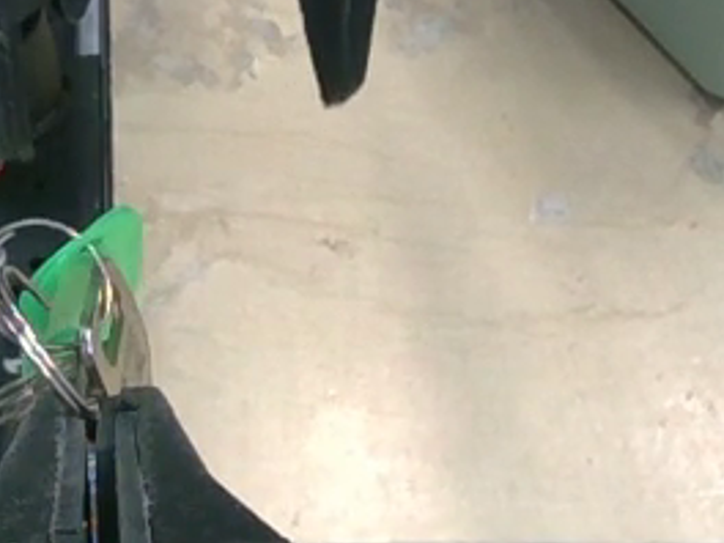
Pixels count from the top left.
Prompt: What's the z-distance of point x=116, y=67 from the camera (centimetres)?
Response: Roughly 55.7 cm from the viewpoint.

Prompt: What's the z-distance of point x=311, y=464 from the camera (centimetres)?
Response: Roughly 45.2 cm from the viewpoint.

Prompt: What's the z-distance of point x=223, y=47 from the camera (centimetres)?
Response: Roughly 56.2 cm from the viewpoint.

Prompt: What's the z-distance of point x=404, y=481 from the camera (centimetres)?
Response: Roughly 44.9 cm from the viewpoint.

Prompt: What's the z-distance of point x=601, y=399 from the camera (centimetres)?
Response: Roughly 46.9 cm from the viewpoint.

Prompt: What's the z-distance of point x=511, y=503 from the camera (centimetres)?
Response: Roughly 44.6 cm from the viewpoint.

